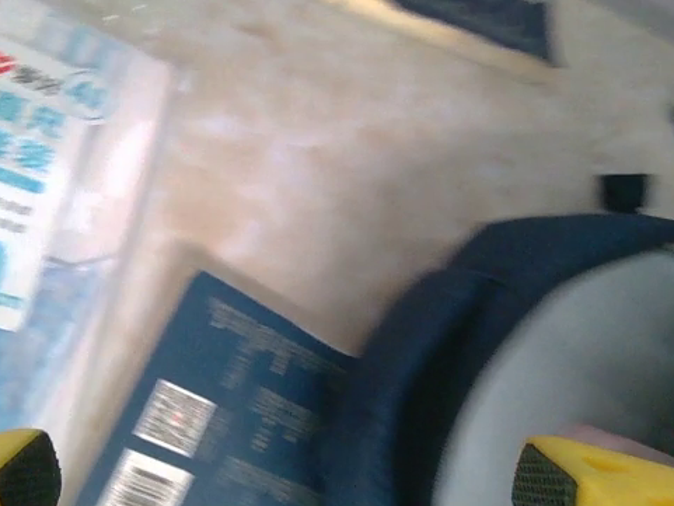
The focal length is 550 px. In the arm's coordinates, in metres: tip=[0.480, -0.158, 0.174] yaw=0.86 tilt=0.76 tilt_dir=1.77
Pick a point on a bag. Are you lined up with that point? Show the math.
Bag: pixel (430, 383)
Where the gripper would land if it went straight down: (94, 381)
Gap right in the picture: about 0.123 m
Gap up in the picture: about 0.001 m
Picture right, in the arm's axes = (cos(yaw), sin(yaw)) = (cos(0.86), sin(0.86)) = (0.652, 0.758)
Picture up, in the arm's axes = (-sin(yaw), cos(yaw)) = (-0.758, 0.652)
Move = gap right * picture right + gap up * picture up = 0.123 * (0.652, 0.758) + 0.001 * (-0.758, 0.652) = (0.079, 0.094) m
New position = tip + move = (0.480, -0.158) + (0.079, 0.094) = (0.559, -0.064) m
Length of the move = sqrt(0.079^2 + 0.094^2) = 0.123 m
Lined up (within 0.02 m)? 0.123 >= 0.02, so no
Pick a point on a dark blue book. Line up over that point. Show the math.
Dark blue book: pixel (236, 452)
Where the gripper would land if it went straight down: (94, 381)
Gap right in the picture: about 0.060 m
Gap up in the picture: about -0.031 m
Picture right, in the arm's axes = (cos(yaw), sin(yaw)) = (cos(0.86), sin(0.86)) = (0.652, 0.758)
Picture up, in the arm's axes = (-sin(yaw), cos(yaw)) = (-0.758, 0.652)
Move = gap right * picture right + gap up * picture up = 0.060 * (0.652, 0.758) + (-0.031) * (-0.758, 0.652) = (0.063, 0.025) m
New position = tip + move = (0.480, -0.158) + (0.063, 0.025) = (0.543, -0.133) m
Length of the move = sqrt(0.063^2 + 0.025^2) = 0.068 m
Lined up before the move (within 0.02 m)? 0.068 >= 0.02, so no
